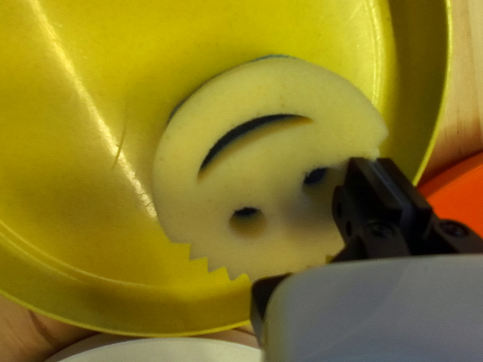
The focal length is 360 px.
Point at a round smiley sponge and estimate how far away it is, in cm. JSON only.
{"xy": [268, 129], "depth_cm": 14.4}
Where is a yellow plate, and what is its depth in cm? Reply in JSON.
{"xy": [46, 78], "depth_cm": 16.4}
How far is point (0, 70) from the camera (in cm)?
16.1
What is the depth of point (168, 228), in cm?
15.8
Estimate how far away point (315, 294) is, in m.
0.072
